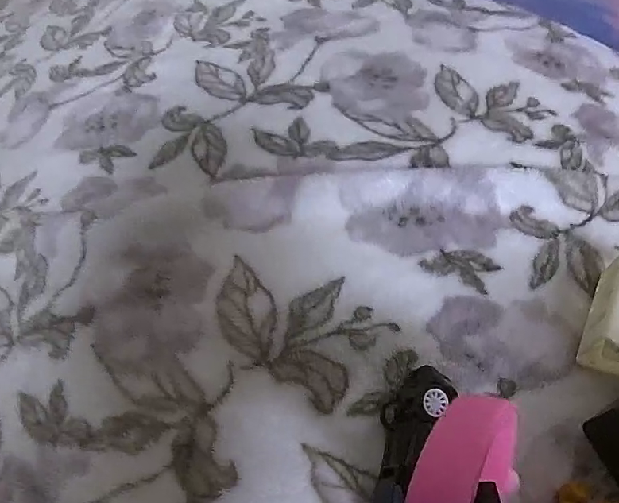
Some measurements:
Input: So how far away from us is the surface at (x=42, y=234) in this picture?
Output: roughly 0.233 metres
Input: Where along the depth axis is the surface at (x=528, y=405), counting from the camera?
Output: roughly 0.175 metres
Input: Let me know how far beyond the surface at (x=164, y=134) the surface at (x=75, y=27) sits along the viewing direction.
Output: roughly 0.096 metres
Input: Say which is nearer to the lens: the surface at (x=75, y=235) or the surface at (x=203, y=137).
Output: the surface at (x=75, y=235)
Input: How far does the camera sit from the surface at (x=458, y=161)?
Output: roughly 0.246 metres
